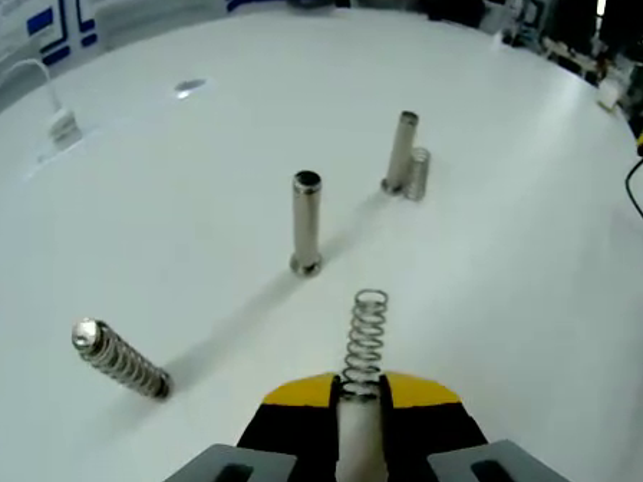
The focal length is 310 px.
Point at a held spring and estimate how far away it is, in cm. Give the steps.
Pixel: (365, 330)
Endpoints: (348, 342), (382, 348)
Size in pixels = √((382 - 348)² + (348 - 342)²) = 35 px
Real size ≈ 1.6 cm
Distance from the camera = focal length · real size / size in pixels = 310 · 1.6 / 35 = 14.2 cm
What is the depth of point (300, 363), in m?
0.124
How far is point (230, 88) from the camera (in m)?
0.310
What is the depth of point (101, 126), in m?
0.242
